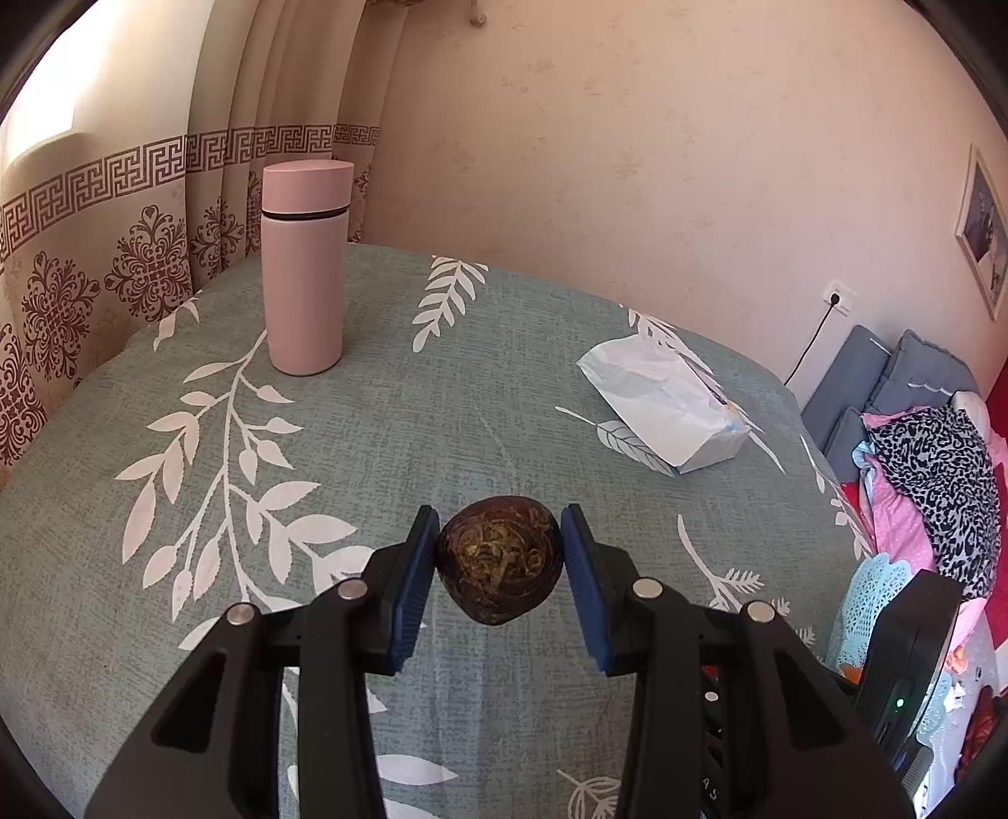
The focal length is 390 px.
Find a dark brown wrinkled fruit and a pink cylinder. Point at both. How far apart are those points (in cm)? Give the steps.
Dark brown wrinkled fruit: pixel (498, 555), depth ≈ 10.3 cm
Pink cylinder: pixel (306, 194), depth ≈ 19.0 cm
Difference in the image plane ≈ 21.2 cm
Depth difference = 19.0 - 10.3 = 8.7 cm
Distance = √(difference in the image plane² + depth difference²) = √(21.2² + 8.7²) = 22.9 cm
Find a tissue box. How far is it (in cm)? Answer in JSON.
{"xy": [646, 379], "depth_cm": 28.8}
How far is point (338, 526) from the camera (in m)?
0.198
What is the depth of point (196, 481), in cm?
18.1
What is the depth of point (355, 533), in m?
0.197
